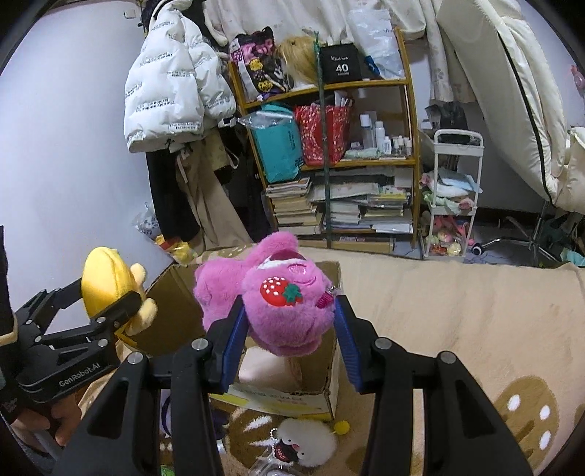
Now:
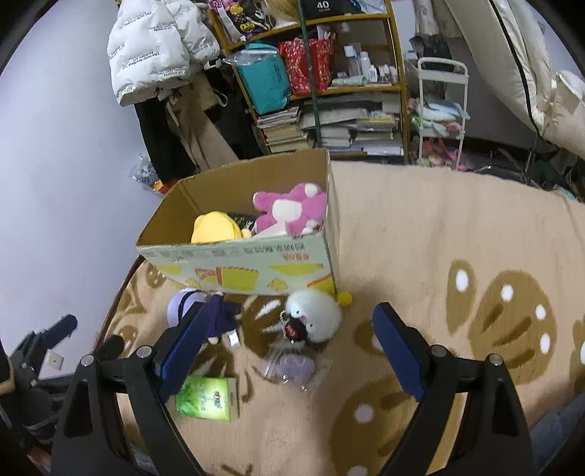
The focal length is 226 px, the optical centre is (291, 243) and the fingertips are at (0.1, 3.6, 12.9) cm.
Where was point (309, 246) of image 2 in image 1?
[308, 400]
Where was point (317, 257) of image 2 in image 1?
[316, 405]
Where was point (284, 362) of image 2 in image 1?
out of view
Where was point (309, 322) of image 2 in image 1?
[300, 450]
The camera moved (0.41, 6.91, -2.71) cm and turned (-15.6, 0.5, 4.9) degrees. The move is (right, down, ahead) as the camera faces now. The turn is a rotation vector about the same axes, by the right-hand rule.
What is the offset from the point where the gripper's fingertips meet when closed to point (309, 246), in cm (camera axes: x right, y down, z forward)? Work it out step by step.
Same point in image 1: (308, 400)
Lens distortion: too large to triangulate
Depth by eye ≈ 18.9 cm
Right of the camera = (x - centre x) · depth / focal length = (309 - 291) · 18.9 / 226 = 1.5 cm
Down from the camera = (y - centre y) · depth / focal length = (246 - 243) · 18.9 / 226 = 0.3 cm
Offset = (right, down, depth) - fingertips = (1.5, 0.3, 18.9) - (0.1, 3.6, 12.9) = (1.4, -3.3, 6.0) cm
Would closing now pinch that exact spot? no
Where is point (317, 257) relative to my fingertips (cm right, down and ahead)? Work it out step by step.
Same point in image 1: (316, 405)
Lens distortion: too large to triangulate
Depth by eye ≈ 20.1 cm
Right of the camera = (x - centre x) · depth / focal length = (317 - 291) · 20.1 / 226 = 2.3 cm
Down from the camera = (y - centre y) · depth / focal length = (257 - 243) · 20.1 / 226 = 1.2 cm
Offset = (right, down, depth) - fingertips = (2.3, 1.2, 20.1) - (0.1, 3.6, 12.9) = (2.2, -2.4, 7.2) cm
Would closing now pinch that exact spot? no
